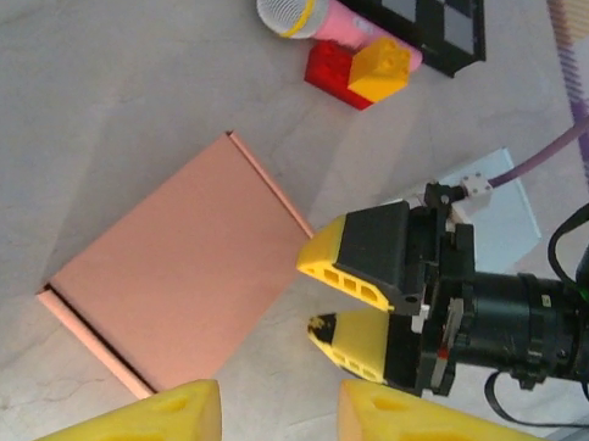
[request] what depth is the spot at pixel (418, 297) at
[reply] 9.4 in.
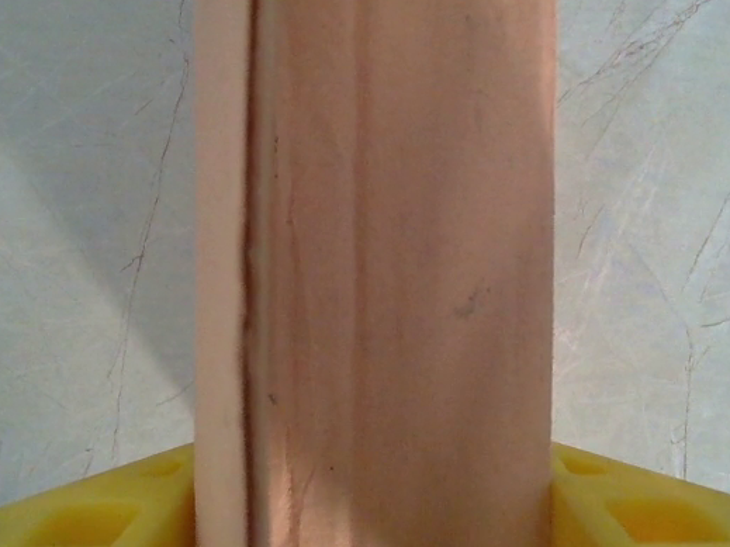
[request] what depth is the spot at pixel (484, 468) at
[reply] 2.7 in.
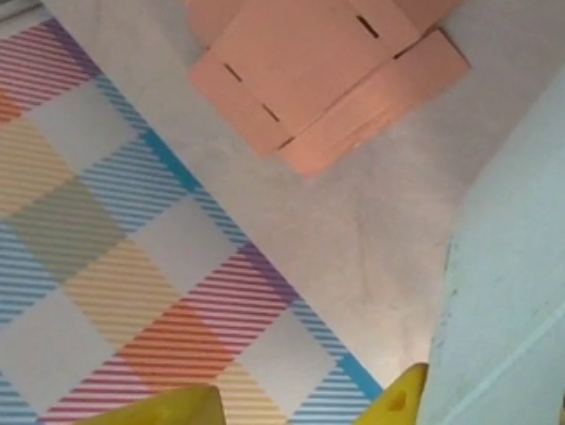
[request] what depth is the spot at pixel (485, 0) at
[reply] 15.7 in.
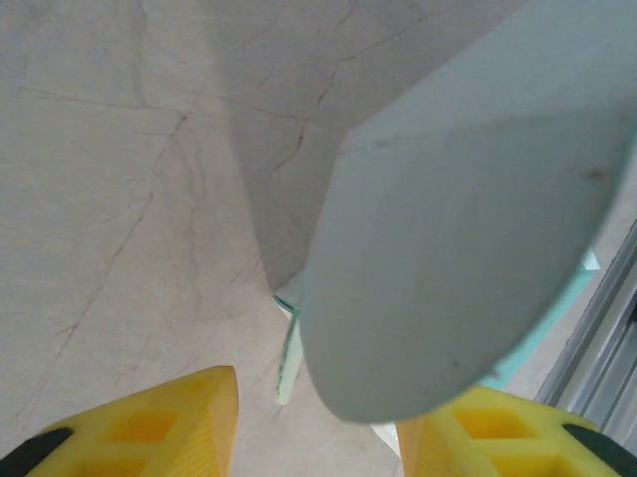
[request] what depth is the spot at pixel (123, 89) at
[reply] 6.2 in.
